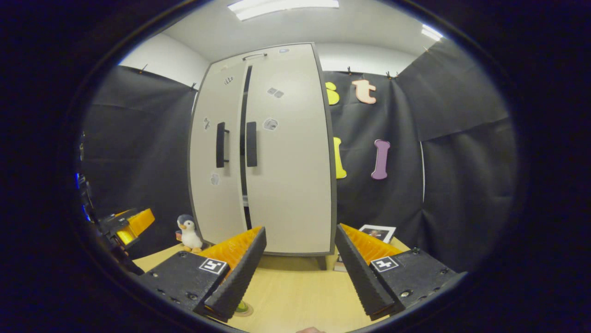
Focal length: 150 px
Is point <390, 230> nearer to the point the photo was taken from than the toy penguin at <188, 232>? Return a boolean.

true

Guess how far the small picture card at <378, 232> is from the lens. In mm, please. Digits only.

528

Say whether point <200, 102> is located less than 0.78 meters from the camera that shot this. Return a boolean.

true

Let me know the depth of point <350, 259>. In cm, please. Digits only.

9.2

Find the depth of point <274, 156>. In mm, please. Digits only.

413

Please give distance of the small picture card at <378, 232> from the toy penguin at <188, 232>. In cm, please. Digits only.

96.6

